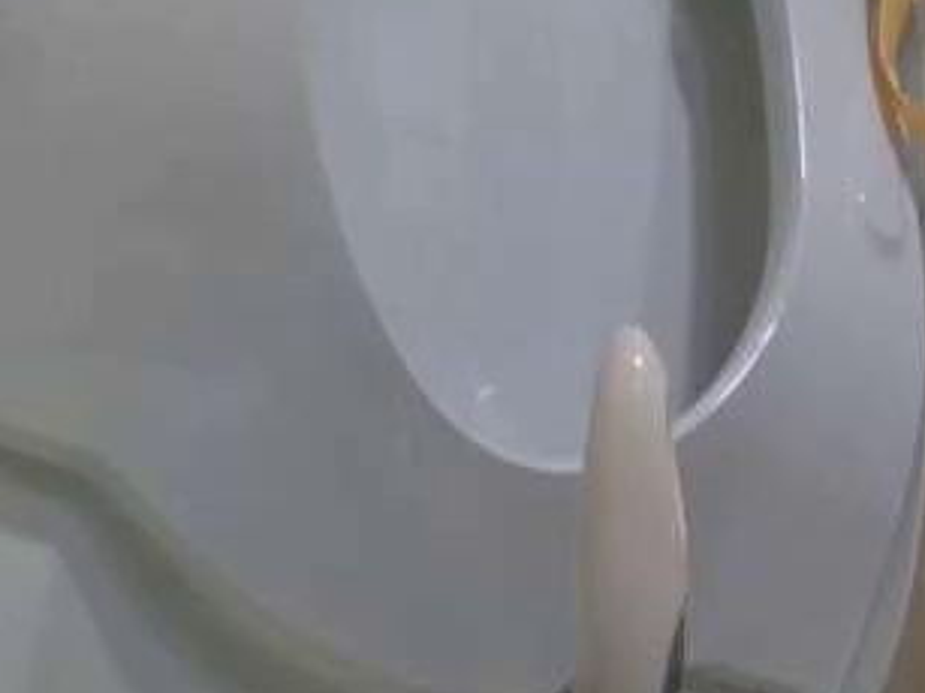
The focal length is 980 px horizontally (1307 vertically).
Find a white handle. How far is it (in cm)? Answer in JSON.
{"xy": [634, 558], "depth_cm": 18.5}
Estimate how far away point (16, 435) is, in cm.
24.1
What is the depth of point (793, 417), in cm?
35.9
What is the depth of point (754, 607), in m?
0.368
